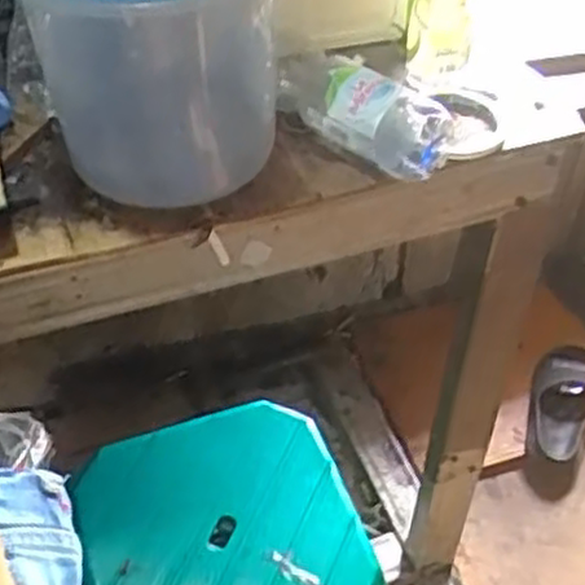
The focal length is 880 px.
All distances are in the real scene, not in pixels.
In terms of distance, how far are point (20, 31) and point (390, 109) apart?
302 millimetres

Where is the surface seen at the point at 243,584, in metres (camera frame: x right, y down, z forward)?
(-0.047, 0.286, 0.877)

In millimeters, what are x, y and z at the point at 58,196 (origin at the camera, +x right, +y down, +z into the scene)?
(-181, -75, 688)

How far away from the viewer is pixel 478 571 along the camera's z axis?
1344 millimetres

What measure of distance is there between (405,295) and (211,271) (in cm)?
90.4

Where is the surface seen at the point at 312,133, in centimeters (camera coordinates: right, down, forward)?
(1.6, -13.0, 71.8)

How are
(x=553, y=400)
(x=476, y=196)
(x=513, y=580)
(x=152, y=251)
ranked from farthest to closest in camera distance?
(x=553, y=400), (x=513, y=580), (x=476, y=196), (x=152, y=251)

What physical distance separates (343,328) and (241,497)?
679 mm

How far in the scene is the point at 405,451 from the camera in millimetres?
1400

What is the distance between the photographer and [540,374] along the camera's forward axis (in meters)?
1.491

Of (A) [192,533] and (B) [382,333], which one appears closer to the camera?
(A) [192,533]

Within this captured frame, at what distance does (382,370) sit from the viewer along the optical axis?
155.3 cm

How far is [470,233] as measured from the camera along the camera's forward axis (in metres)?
1.466

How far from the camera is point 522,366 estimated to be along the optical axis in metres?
1.486

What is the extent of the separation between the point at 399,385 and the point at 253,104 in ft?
2.923

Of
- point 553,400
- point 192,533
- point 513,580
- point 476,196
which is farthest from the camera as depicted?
point 553,400

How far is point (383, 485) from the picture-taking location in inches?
54.38

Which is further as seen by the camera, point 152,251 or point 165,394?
point 165,394

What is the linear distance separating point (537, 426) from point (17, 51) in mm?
1078

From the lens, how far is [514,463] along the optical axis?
1.447m

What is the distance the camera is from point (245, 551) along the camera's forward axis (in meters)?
0.893

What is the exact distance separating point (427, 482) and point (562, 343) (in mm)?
469

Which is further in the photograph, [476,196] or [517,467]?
[517,467]
